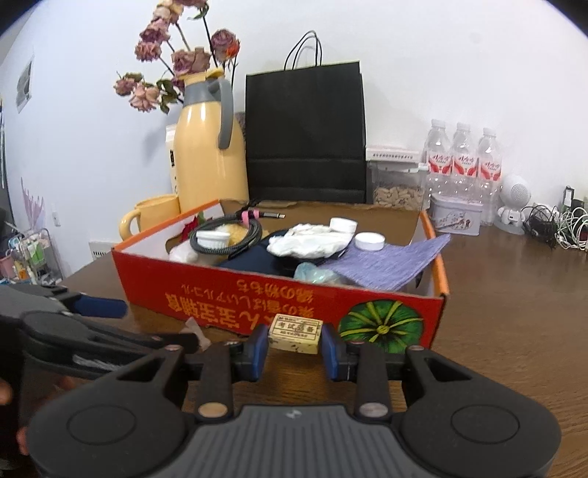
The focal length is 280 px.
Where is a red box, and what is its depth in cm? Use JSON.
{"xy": [257, 298], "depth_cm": 20.2}
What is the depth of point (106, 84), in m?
0.69
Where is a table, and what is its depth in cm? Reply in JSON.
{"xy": [514, 330], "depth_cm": 20.8}
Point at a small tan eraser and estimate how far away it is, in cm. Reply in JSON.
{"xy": [295, 332], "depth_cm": 14.6}
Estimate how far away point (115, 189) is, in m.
0.87
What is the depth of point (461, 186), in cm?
50.0
